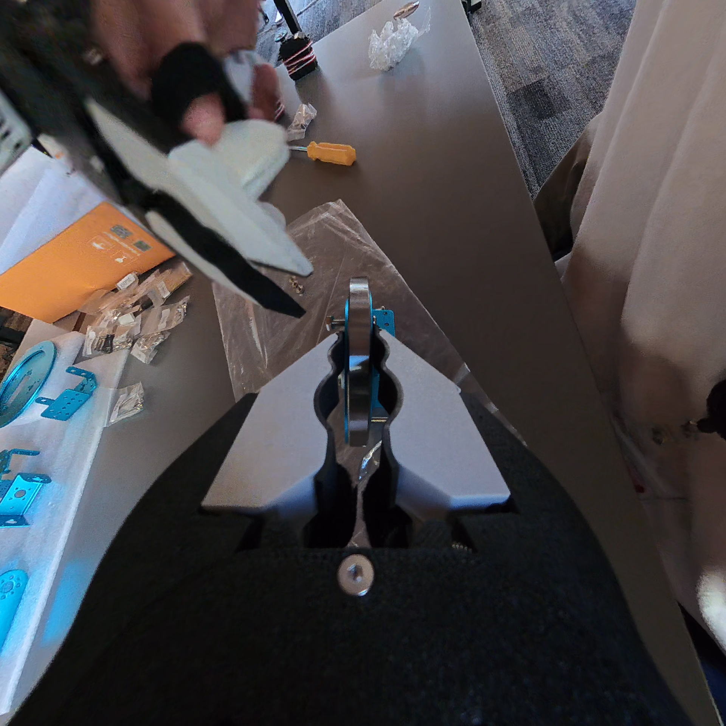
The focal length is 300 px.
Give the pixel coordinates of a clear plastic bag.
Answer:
[275, 326]

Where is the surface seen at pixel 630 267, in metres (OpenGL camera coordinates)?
(0.138, 0.049, -0.157)

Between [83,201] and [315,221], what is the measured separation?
1.287 ft

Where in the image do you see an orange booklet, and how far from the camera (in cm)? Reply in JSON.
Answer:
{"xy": [78, 255], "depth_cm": 38.4}

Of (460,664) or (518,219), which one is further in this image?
(518,219)

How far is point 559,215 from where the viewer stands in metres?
0.359

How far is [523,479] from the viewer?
69 millimetres

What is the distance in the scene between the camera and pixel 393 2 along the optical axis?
44.1 centimetres

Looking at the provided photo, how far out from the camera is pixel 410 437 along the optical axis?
0.262ft

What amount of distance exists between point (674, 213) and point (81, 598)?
0.457 m

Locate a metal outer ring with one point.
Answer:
[358,353]

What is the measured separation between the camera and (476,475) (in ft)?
0.230

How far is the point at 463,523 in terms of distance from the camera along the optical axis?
2.42 inches

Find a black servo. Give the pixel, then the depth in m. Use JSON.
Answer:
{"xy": [298, 51], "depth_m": 0.438}

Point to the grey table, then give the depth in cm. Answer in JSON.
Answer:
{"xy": [452, 196], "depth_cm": 25.7}

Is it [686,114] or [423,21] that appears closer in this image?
[686,114]

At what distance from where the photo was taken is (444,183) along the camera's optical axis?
265 millimetres

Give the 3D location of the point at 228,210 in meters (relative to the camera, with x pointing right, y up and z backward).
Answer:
(-0.054, 0.062, -0.123)

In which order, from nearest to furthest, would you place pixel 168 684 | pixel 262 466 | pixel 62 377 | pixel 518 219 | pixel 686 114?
pixel 168 684, pixel 262 466, pixel 686 114, pixel 518 219, pixel 62 377

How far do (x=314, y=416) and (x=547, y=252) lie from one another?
0.666 ft

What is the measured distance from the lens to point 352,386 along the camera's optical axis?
132 mm

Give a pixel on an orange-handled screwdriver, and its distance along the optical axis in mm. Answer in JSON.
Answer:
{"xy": [332, 152], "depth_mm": 328}

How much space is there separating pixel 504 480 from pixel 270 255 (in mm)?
120
